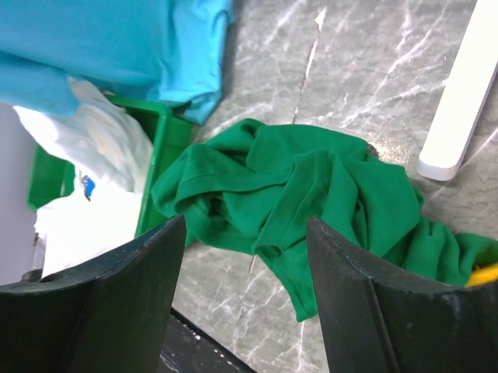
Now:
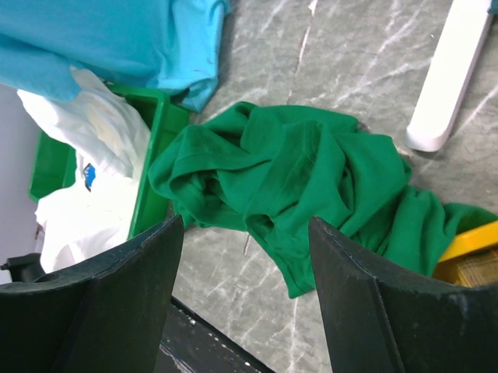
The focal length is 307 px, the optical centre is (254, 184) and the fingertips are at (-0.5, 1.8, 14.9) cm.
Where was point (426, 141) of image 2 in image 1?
[439, 170]
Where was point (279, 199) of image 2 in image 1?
[291, 232]
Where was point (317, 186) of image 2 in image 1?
[329, 219]
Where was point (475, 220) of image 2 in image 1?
[489, 254]
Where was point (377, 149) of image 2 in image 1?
[390, 182]
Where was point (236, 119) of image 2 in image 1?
[241, 137]
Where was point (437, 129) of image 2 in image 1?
[450, 159]
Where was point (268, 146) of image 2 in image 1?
[275, 167]
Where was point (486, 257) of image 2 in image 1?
out of view
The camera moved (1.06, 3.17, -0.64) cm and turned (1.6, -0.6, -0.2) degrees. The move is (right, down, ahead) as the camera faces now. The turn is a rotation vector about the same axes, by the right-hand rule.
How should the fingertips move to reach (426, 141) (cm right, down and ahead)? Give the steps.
Match in image 1: (439, 170)
Lens distortion: small
With the camera's turn undone = (439, 170) rotated by (-1.6, 0.6, 0.2) degrees = (443, 179)
Parallax in y = 179 - 141 = 38 px
Pixels from centre = 179 - 184 = -5 px
Depth = (focal length * move down - pixels from centre * move ahead) / parallax = (307 * 3.17 - (-5) * (-0.64)) / 38 = (973.19 - 3.2) / 38 = 969.99 / 38 = 25.5 cm
Right of the camera: about 14.4 cm
Down from the camera: about -3.7 cm
Offset = (right, down, depth) - fingertips = (14.4, -3.7, 25.5) - (-0.5, 1.8, 14.9) = (14.9, -5.5, 10.6) cm
If I closed now, would that point be between the fingertips? no
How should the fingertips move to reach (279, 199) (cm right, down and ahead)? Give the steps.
Match in image 1: (291, 232)
Lens distortion: small
With the camera's turn undone = (291, 232) rotated by (-1.6, 0.6, 0.2) degrees = (294, 241)
Parallax in y = 241 - 199 = 42 px
Pixels from centre = 241 - 184 = 57 px
Depth = (focal length * move down - pixels from centre * move ahead) / parallax = (307 * 3.17 - 57 * (-0.64)) / 42 = (973.19 - (-36.48)) / 42 = 1009.67 / 42 = 24.0 cm
Right of the camera = (x - centre x) * depth / focal length = (279 - 254) * 24.0 / 307 = 2.0 cm
Down from the camera = (y - centre y) * depth / focal length = (199 - 184) * 24.0 / 307 = 1.2 cm
Offset = (right, down, depth) - fingertips = (2.0, 1.2, 24.0) - (-0.5, 1.8, 14.9) = (2.5, -0.6, 9.1) cm
If I closed now, would that point be between the fingertips? no
